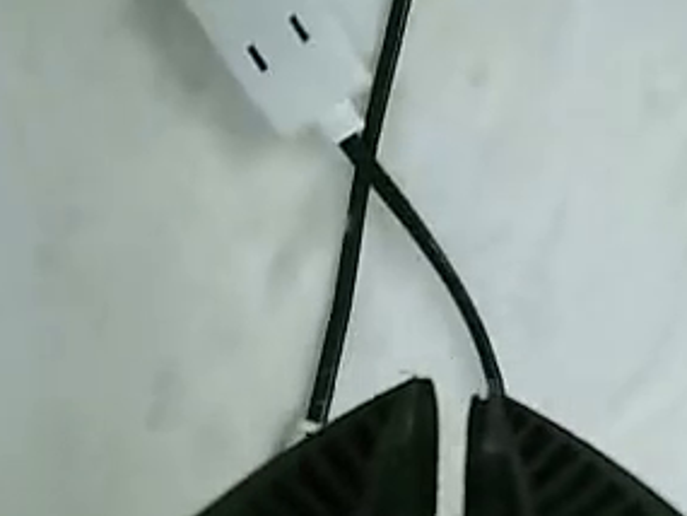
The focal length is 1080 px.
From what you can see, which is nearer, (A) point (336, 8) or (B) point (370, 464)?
(B) point (370, 464)

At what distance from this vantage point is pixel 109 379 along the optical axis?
0.929 ft

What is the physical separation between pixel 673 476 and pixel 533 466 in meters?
0.153

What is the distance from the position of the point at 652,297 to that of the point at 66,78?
0.154 meters

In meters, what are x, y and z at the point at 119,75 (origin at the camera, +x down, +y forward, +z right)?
(-0.045, 0.282, -0.054)

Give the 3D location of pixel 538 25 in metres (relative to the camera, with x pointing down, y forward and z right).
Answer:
(-0.057, 0.263, 0.047)

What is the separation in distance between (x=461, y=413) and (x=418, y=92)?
80 mm

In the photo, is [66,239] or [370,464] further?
[66,239]

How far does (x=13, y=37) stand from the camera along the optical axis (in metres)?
0.286

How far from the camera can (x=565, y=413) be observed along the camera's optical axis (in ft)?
0.861

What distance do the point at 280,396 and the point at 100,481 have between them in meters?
0.050

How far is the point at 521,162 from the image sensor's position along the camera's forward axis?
10.39 inches

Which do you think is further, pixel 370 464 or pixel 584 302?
pixel 584 302

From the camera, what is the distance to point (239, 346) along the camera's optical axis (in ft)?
0.909

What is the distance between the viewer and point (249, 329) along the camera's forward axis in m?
0.277

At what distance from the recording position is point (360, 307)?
0.891 ft

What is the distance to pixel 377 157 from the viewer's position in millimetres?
270

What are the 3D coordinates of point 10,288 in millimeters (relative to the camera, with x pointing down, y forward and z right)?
(8, 287, -82)

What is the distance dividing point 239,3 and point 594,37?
0.284ft

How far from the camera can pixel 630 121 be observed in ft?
0.850
